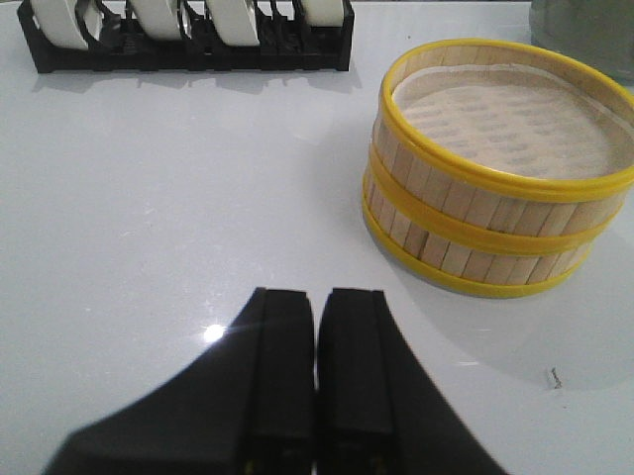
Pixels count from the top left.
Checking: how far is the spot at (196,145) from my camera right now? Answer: Roughly 536 mm from the viewpoint.
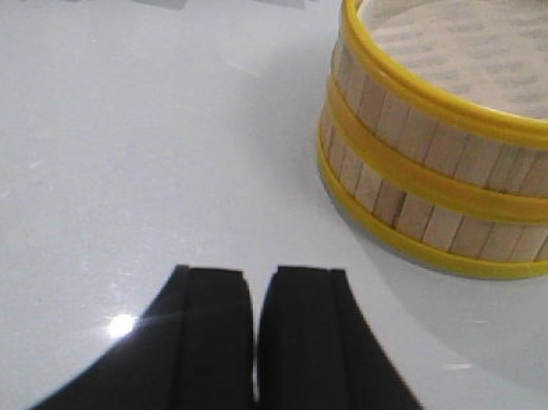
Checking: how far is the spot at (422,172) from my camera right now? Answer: Roughly 377 mm from the viewpoint.
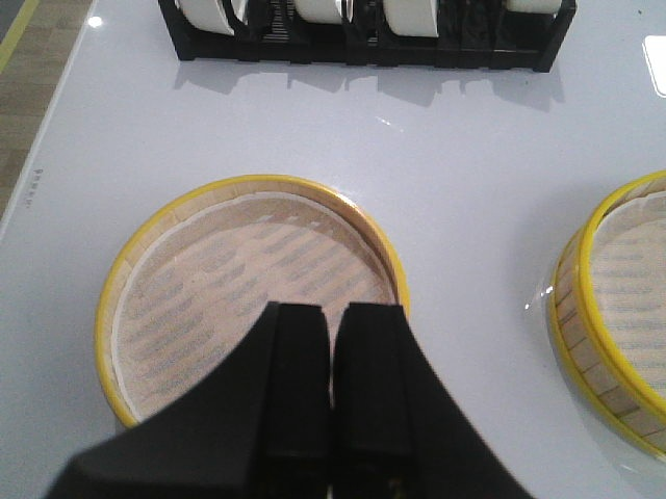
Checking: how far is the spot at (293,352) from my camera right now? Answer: Roughly 94 mm from the viewpoint.
